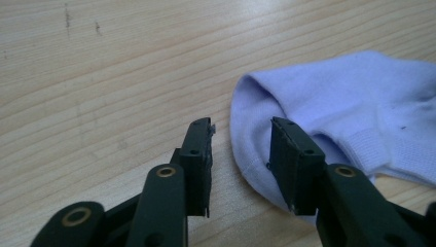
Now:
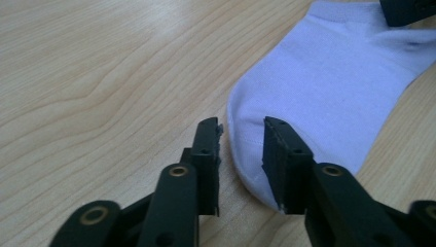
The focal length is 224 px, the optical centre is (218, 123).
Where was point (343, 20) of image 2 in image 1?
out of view
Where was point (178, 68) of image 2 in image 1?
out of view
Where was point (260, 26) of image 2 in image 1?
out of view
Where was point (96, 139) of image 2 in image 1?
out of view
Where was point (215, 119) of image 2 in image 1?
on the gripper
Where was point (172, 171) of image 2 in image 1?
on the gripper
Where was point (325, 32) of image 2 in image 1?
out of view
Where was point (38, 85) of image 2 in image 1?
out of view
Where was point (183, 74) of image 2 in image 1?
out of view
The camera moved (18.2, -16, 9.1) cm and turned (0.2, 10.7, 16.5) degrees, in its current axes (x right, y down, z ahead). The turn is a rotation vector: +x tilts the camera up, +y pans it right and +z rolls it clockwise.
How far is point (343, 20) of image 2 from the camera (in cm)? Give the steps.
In image 1: out of view, so can't triangulate
Depth by eye: about 16.7 cm
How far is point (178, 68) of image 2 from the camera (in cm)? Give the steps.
In image 1: out of view, so can't triangulate
Depth by eye: about 14.7 cm
